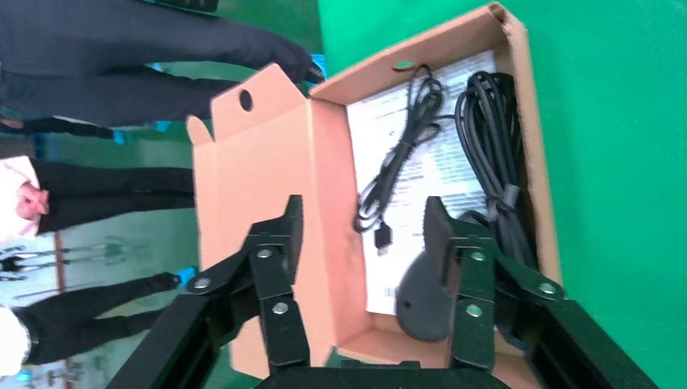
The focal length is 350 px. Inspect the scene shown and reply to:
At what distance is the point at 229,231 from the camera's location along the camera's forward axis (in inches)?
16.58

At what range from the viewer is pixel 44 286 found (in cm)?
392.4

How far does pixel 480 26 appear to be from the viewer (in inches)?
9.04

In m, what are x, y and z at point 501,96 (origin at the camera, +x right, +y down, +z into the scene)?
(0.109, -0.071, 0.244)

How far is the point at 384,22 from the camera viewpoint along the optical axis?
324 mm

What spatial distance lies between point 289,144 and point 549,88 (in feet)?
0.732

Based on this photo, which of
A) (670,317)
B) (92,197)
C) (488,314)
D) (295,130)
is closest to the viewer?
(488,314)

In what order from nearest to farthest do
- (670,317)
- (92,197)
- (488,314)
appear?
(488,314) < (670,317) < (92,197)

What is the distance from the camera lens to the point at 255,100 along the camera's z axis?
37.0 cm

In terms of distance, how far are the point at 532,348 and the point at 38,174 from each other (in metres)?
1.997

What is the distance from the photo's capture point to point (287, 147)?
0.350 m

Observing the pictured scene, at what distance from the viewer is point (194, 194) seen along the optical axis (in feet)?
7.135

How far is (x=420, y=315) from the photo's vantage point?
295mm

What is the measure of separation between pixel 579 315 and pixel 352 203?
0.863ft

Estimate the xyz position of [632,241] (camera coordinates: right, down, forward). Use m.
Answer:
(0.171, 0.025, 0.208)

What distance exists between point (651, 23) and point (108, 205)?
2109mm

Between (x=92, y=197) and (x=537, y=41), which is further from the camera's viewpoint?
(x=92, y=197)

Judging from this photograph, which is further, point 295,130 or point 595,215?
point 295,130

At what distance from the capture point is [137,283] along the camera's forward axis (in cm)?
233.7

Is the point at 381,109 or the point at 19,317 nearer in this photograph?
the point at 381,109

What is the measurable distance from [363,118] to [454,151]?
10.2 centimetres

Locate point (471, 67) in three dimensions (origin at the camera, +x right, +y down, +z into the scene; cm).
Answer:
(9.8, -10.1, 27.1)

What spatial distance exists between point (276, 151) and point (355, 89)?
103 millimetres
